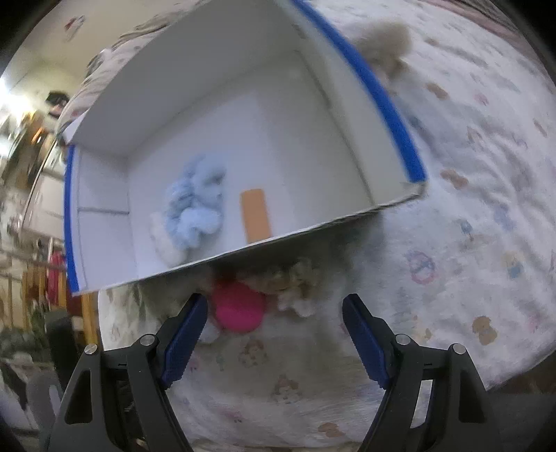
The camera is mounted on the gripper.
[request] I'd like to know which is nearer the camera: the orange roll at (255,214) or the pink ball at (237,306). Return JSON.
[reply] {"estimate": "pink ball"}
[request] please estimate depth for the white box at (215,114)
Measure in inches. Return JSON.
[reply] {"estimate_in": 8.8}
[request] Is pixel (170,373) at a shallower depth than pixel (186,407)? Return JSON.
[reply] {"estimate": true}
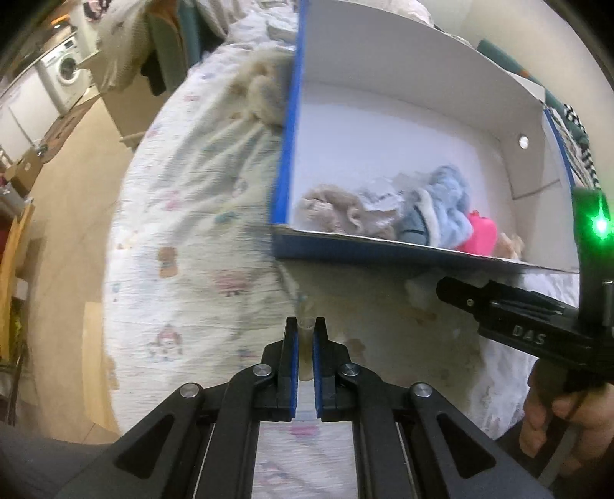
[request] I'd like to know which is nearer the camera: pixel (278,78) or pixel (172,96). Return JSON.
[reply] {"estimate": "pixel (278,78)"}
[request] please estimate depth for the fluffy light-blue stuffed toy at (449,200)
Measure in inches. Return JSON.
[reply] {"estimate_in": 7.2}
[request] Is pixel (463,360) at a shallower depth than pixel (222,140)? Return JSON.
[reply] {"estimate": true}
